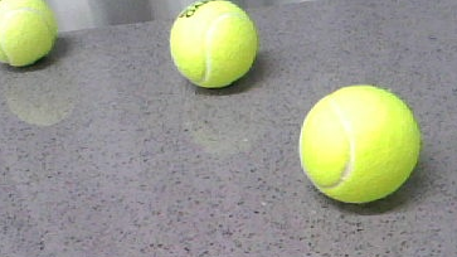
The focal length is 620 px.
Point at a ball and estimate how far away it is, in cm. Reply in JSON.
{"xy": [360, 134], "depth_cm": 33.1}
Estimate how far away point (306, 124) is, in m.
0.360
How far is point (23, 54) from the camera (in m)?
0.558
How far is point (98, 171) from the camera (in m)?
0.434
